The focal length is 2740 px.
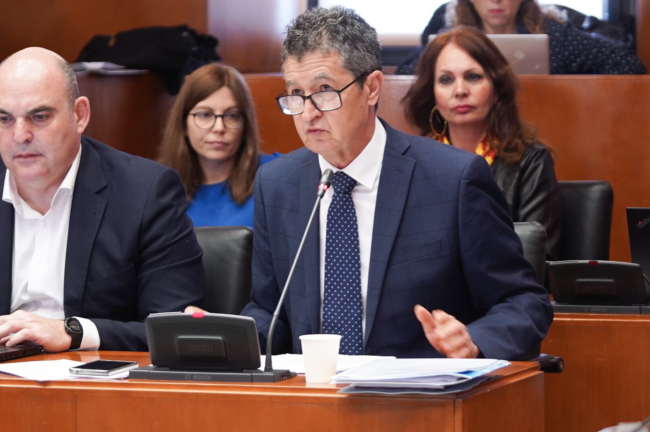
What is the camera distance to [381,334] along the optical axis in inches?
208

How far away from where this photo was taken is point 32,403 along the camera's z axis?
14.2 ft

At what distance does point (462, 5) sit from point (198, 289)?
393 centimetres

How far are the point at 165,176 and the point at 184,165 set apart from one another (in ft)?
7.06

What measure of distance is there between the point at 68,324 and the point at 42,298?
0.54m

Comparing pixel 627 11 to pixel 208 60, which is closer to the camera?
pixel 208 60

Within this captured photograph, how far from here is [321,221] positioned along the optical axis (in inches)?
214

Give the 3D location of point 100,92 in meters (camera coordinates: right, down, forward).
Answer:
(-0.79, -0.43, 9.65)

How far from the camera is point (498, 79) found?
8029 millimetres

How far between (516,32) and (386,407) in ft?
19.4

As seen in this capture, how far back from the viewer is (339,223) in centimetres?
538

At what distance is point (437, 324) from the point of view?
4.77 m

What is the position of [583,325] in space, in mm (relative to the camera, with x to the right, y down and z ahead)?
(620, 263, 6550)

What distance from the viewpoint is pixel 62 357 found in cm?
517

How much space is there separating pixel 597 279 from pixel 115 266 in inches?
54.0

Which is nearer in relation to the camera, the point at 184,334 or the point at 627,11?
the point at 184,334

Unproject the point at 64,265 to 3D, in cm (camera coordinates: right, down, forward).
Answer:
(-56, 11, 588)

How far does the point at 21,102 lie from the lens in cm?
584

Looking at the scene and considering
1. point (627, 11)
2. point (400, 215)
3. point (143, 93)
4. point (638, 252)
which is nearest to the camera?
point (400, 215)

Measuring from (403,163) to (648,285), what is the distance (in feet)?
4.54

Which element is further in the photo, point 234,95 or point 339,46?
point 234,95

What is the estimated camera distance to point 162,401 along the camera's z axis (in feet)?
14.0

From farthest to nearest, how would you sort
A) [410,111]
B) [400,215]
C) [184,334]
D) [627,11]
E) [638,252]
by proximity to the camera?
[627,11] → [410,111] → [638,252] → [400,215] → [184,334]
